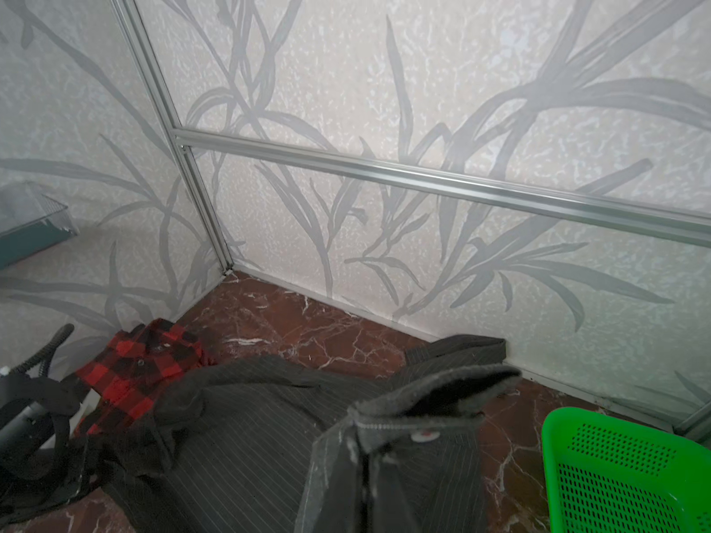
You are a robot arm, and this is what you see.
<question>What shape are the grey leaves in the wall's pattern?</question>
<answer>Long, narrow and pointed</answer>
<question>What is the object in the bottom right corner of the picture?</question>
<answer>It is a bright green plastic basket with holes in it.</answer>
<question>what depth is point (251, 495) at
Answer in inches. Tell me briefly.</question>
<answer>The depth is 20.2 inches.</answer>
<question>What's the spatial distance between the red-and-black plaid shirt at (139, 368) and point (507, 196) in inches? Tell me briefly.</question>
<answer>Roughly 30.4 inches.</answer>
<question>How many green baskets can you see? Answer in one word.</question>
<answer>One</answer>
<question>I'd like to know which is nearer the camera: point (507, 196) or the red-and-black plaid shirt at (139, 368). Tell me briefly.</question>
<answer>Point (507, 196), by the look of it.</answer>
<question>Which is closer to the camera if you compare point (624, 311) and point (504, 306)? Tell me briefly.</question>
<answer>Point (624, 311) is closer to the camera.</answer>
